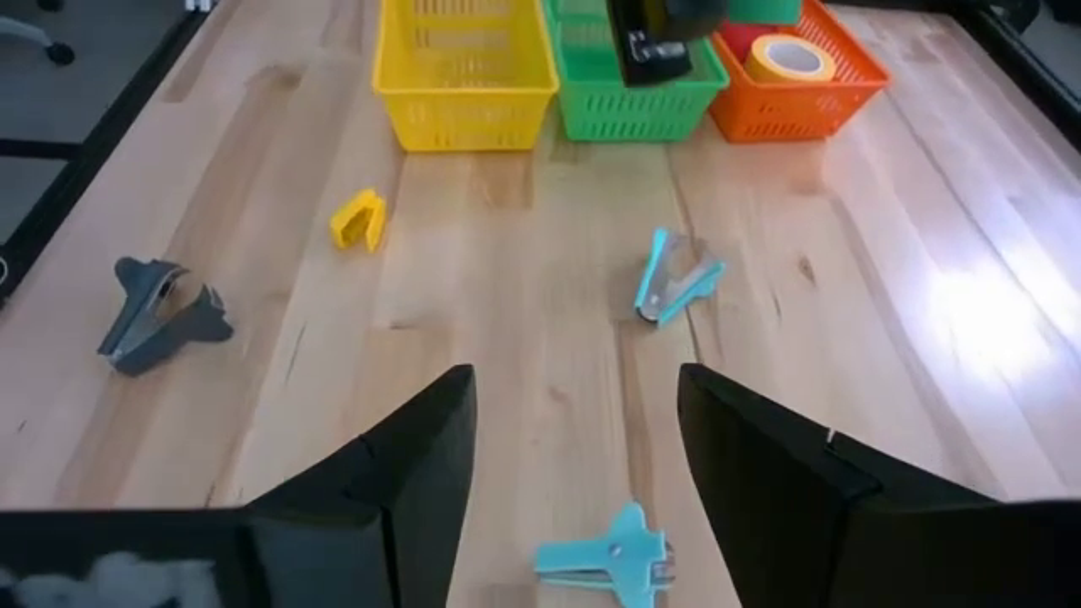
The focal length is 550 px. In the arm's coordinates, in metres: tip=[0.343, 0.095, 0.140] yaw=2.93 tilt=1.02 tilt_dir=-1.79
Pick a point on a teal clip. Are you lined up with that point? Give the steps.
Teal clip: pixel (669, 289)
Spot straight below the gripper: (557, 553)
Offset right in the picture ≈ 0.065 m
Offset up in the picture ≈ 0.141 m
Picture right, in the arm's axes = (cos(yaw), sin(yaw)) = (cos(2.93), sin(2.93)) = (-0.978, 0.210)
Picture up, in the arm's axes = (-sin(yaw), cos(yaw)) = (-0.210, -0.978)
Move = offset right * picture right + offset up * picture up = 0.065 * (-0.978, 0.210) + 0.141 * (-0.210, -0.978) = (-0.093, -0.124) m
Goal = tip + move = (0.343, 0.095) + (-0.093, -0.124) = (0.250, -0.029) m
Length of the move = sqrt((-0.093)^2 + (-0.124)^2) = 0.155 m
Lined up (within 0.02 m)? 0.155 >= 0.02, so no
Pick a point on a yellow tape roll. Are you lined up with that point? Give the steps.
Yellow tape roll: pixel (786, 59)
Spot straight below the gripper: (557, 553)
Offset right in the picture ≈ 0.165 m
Offset up in the picture ≈ 0.321 m
Picture right, in the arm's axes = (cos(yaw), sin(yaw)) = (cos(2.93), sin(2.93)) = (-0.978, 0.210)
Picture up, in the arm's axes = (-sin(yaw), cos(yaw)) = (-0.210, -0.978)
Move = offset right * picture right + offset up * picture up = 0.165 * (-0.978, 0.210) + 0.321 * (-0.210, -0.978) = (-0.229, -0.279) m
Goal = tip + move = (0.343, 0.095) + (-0.229, -0.279) = (0.114, -0.184) m
Length of the move = sqrt((-0.229)^2 + (-0.279)^2) = 0.361 m
Lined up (within 0.02 m)? 0.361 >= 0.02, so no
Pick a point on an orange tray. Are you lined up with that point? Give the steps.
Orange tray: pixel (789, 110)
Spot straight below the gripper: (557, 553)
Offset right in the picture ≈ 0.165 m
Offset up in the picture ≈ 0.287 m
Picture right, in the arm's axes = (cos(yaw), sin(yaw)) = (cos(2.93), sin(2.93)) = (-0.978, 0.210)
Picture up, in the arm's axes = (-sin(yaw), cos(yaw)) = (-0.210, -0.978)
Move = offset right * picture right + offset up * picture up = 0.165 * (-0.978, 0.210) + 0.287 * (-0.210, -0.978) = (-0.222, -0.246) m
Goal = tip + move = (0.343, 0.095) + (-0.222, -0.246) = (0.121, -0.151) m
Length of the move = sqrt((-0.222)^2 + (-0.246)^2) = 0.331 m
Lined up (within 0.02 m)? 0.331 >= 0.02, so no
